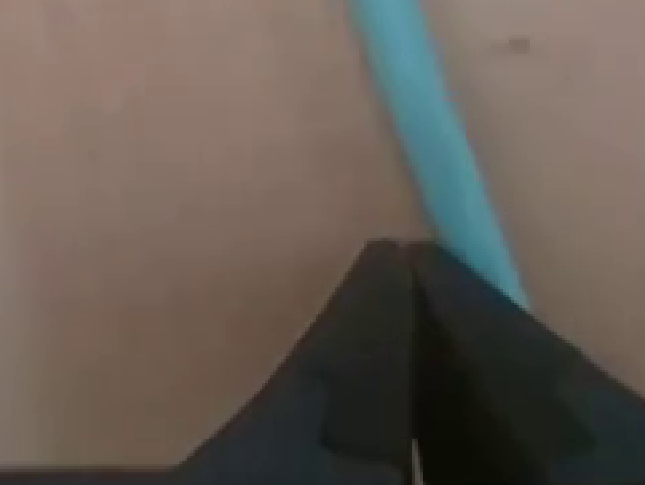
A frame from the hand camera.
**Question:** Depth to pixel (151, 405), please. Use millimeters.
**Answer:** 110 millimeters

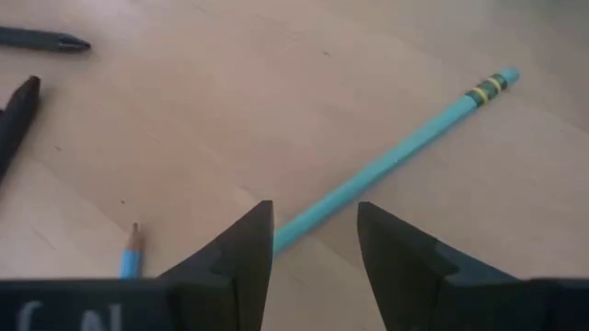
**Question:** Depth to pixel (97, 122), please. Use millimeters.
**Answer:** 151 millimeters

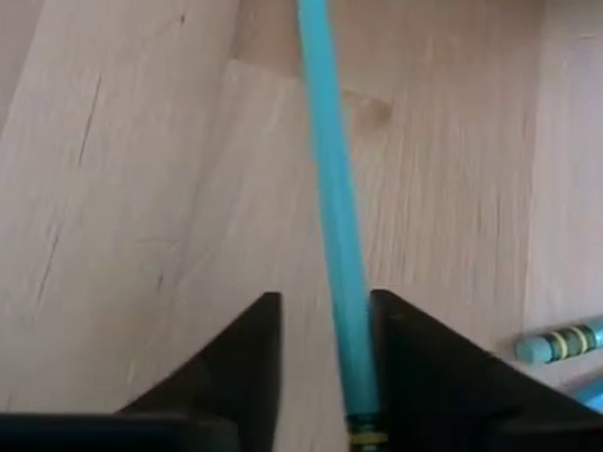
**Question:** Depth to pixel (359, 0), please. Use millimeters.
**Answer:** 143 millimeters

